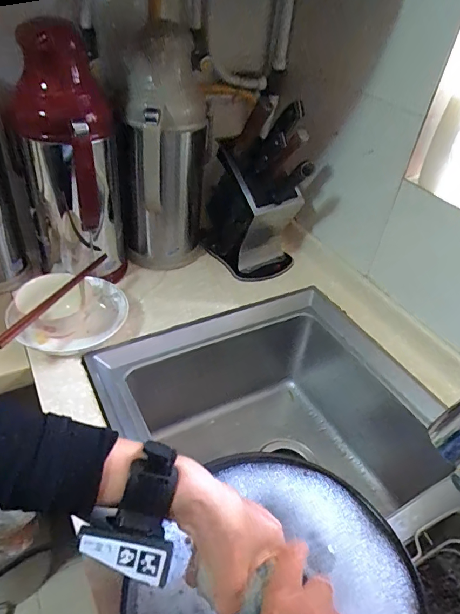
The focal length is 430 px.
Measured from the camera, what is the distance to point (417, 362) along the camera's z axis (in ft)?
2.475

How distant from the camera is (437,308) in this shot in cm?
81.1

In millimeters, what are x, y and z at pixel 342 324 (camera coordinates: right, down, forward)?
(212, 33, 812)

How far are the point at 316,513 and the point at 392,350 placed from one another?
40.0 centimetres

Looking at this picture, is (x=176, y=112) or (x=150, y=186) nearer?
(x=176, y=112)

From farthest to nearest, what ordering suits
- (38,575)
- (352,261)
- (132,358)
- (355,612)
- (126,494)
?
(38,575) > (352,261) > (132,358) > (355,612) > (126,494)

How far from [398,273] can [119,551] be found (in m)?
0.681

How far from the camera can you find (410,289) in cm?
81.8

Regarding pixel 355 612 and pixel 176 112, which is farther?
pixel 176 112

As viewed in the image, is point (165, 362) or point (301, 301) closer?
point (165, 362)

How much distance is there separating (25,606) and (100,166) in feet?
3.936

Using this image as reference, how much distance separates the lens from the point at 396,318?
769 millimetres

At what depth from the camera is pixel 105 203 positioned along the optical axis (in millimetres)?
888

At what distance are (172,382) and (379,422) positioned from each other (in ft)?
1.308

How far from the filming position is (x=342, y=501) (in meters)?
0.464

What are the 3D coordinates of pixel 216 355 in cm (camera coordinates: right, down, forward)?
(-2.5, 8.7, 76.6)

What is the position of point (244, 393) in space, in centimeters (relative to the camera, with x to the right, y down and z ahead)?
(3.0, 17.6, 87.5)

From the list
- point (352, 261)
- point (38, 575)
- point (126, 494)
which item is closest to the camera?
point (126, 494)

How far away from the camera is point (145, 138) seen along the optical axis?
0.681 m

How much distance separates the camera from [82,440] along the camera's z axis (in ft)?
1.057

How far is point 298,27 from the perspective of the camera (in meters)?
0.854

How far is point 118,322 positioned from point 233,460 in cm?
33.4

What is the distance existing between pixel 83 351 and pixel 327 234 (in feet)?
1.755
